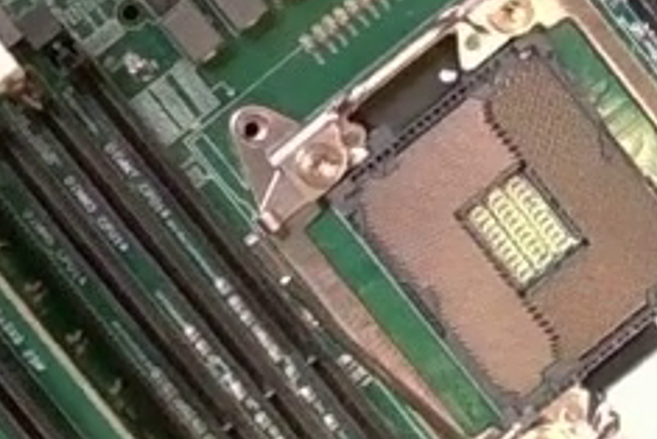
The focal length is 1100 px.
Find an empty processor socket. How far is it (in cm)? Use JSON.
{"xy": [524, 225], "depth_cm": 21.3}
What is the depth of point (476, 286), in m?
0.211
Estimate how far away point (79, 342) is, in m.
0.196
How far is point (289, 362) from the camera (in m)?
0.212
